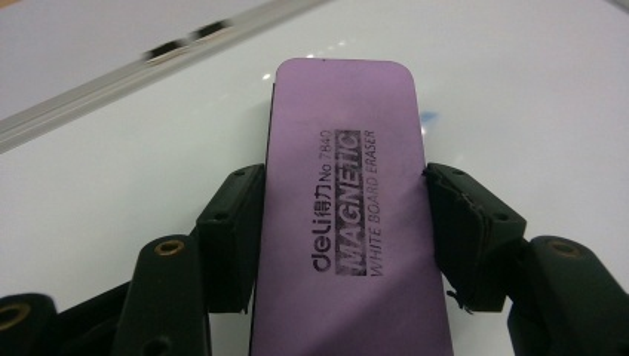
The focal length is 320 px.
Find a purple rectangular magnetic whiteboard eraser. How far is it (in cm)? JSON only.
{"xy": [350, 301], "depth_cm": 7.7}
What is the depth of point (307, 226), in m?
0.084
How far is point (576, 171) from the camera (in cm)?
13.2
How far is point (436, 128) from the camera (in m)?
0.142
